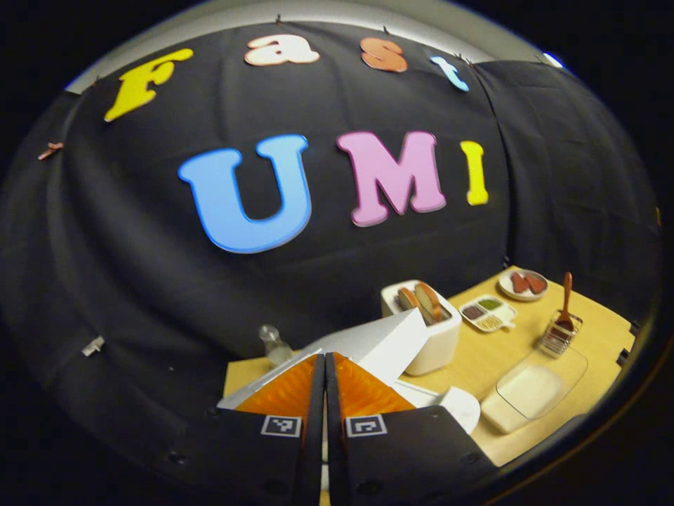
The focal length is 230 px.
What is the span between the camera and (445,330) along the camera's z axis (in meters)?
0.387

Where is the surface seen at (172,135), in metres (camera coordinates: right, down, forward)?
(-0.399, -0.339, 0.371)

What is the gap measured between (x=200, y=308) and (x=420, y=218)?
2.312 ft

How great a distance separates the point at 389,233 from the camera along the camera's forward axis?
635 mm

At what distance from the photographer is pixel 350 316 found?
2.200 ft

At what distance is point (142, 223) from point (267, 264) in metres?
0.359

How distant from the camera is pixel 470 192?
70.3 centimetres

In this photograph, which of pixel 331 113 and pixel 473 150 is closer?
pixel 331 113

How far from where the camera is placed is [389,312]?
0.503 meters

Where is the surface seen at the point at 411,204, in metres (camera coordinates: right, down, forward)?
(0.225, -0.163, 0.635)

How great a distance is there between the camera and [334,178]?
549 millimetres

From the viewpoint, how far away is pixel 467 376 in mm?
375

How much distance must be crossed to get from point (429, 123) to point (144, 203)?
87.7 centimetres

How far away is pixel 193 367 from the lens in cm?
52.8

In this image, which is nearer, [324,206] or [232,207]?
[232,207]

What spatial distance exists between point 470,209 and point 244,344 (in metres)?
0.936

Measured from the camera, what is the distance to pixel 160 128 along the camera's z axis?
35.0cm

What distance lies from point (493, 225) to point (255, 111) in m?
1.000

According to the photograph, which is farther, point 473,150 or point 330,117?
point 473,150

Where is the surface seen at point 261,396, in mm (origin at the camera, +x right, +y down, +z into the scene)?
(-35, 78, 83)

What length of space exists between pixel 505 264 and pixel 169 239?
53.19 inches
